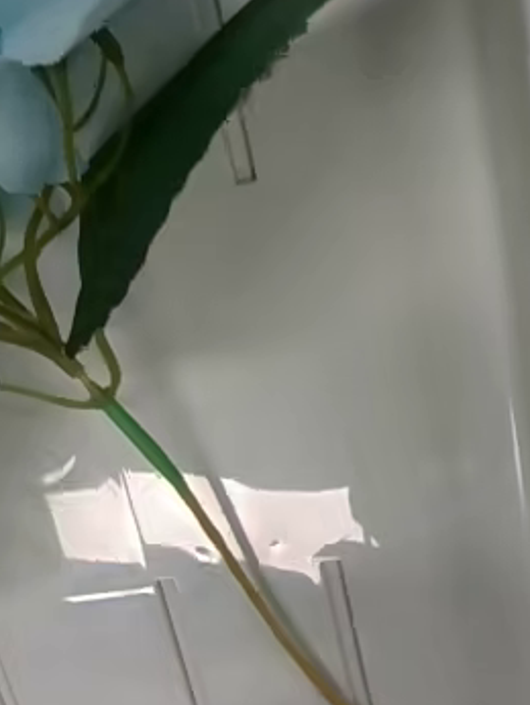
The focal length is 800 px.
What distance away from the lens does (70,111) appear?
0.140m

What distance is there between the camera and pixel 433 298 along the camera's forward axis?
19.3 centimetres

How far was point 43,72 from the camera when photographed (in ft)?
0.429

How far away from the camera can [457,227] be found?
0.614 feet

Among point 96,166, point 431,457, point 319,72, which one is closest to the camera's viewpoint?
point 96,166

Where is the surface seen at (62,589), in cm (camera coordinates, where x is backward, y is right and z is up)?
(-22.8, -5.8, -6.8)

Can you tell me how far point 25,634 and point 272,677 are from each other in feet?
0.240

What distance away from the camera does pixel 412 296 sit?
193 mm

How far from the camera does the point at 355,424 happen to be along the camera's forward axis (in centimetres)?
20.5

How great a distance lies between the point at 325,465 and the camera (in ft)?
0.686

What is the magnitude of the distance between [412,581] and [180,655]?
7.0 cm

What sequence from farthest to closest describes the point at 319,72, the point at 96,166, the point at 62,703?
1. the point at 62,703
2. the point at 319,72
3. the point at 96,166

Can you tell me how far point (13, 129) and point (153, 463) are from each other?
10.5 cm

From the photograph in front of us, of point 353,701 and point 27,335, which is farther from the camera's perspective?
point 353,701

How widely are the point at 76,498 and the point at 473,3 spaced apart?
0.512 feet

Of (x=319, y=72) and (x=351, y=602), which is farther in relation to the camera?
(x=351, y=602)

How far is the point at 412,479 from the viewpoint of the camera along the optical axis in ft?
0.687

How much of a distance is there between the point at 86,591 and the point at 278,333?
0.096 m

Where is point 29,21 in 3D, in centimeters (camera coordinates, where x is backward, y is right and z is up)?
(-12.6, -3.8, 5.4)

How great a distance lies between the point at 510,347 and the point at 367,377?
0.112 feet

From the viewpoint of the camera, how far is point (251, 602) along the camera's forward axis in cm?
22.5

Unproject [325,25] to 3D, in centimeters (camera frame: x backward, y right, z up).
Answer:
(-17.4, 1.3, 7.2)

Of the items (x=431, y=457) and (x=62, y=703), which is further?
(x=62, y=703)
